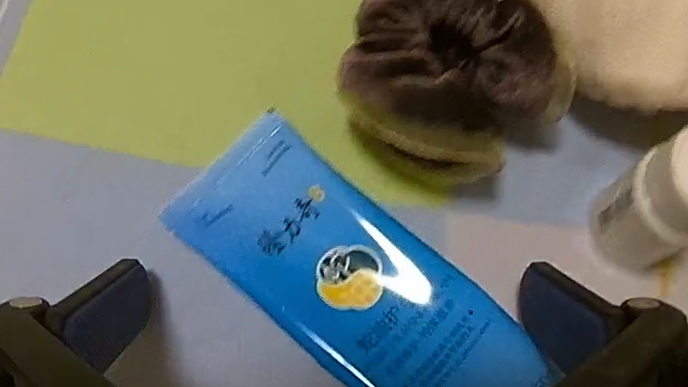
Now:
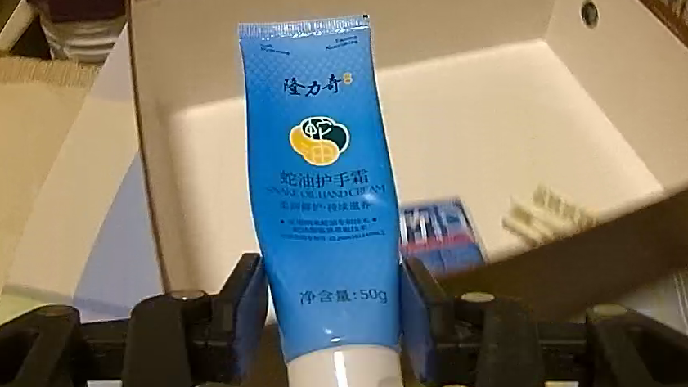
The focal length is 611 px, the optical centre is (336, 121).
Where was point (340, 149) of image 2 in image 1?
moved
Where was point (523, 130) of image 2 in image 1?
out of view
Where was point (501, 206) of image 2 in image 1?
out of view
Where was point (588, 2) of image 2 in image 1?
out of view
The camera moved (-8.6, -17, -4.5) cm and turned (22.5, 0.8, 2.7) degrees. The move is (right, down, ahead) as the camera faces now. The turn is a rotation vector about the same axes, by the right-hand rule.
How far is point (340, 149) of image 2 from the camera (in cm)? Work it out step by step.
In image 1: it moved, so can't triangulate
Depth ≈ 16.5 cm
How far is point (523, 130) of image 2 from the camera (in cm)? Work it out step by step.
In image 1: out of view, so can't triangulate
Depth ≈ 44.7 cm
